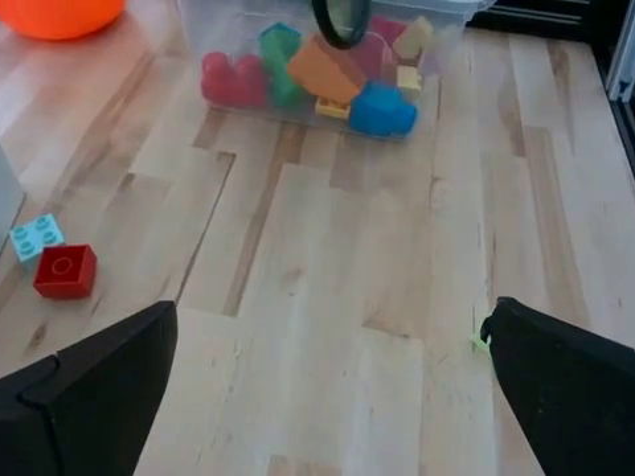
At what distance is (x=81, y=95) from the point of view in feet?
1.370

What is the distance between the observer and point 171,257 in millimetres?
322

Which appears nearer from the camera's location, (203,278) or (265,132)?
(203,278)

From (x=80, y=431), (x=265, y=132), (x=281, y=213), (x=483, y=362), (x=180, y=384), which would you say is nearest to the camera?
(x=80, y=431)

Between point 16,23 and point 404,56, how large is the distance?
41.0 centimetres

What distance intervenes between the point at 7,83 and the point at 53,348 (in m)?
0.310

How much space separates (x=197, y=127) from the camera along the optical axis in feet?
1.326

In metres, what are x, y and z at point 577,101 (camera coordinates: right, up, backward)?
(0.277, 0.147, -0.474)

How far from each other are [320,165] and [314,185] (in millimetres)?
25

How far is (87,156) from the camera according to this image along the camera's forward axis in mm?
372

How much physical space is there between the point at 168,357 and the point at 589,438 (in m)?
0.086

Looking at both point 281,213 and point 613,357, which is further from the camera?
point 281,213

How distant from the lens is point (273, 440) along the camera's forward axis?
0.840 feet

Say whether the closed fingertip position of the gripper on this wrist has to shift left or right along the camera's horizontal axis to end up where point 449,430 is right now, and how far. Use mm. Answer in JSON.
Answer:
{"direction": "right", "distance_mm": 78}

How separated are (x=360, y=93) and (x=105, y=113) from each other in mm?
247

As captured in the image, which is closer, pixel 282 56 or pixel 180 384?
pixel 180 384

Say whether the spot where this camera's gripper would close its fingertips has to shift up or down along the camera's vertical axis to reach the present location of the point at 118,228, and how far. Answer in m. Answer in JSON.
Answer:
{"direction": "up", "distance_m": 0.028}

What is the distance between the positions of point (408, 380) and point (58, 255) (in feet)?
0.836

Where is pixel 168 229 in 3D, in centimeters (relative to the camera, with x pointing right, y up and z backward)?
(-12.0, 0.7, -33.6)

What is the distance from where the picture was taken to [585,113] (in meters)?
0.463

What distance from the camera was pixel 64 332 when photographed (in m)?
0.280

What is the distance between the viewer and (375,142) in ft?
1.351

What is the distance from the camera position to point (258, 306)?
1.002ft

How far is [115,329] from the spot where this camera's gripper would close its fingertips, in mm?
51

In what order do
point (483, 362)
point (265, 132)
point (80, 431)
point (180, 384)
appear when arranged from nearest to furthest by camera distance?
1. point (80, 431)
2. point (180, 384)
3. point (483, 362)
4. point (265, 132)

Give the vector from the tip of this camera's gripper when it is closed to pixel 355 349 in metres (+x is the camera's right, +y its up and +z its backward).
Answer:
(0.022, -0.056, -0.183)

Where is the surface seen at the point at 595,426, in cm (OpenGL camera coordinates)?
(4.7, -3.2, -7.5)
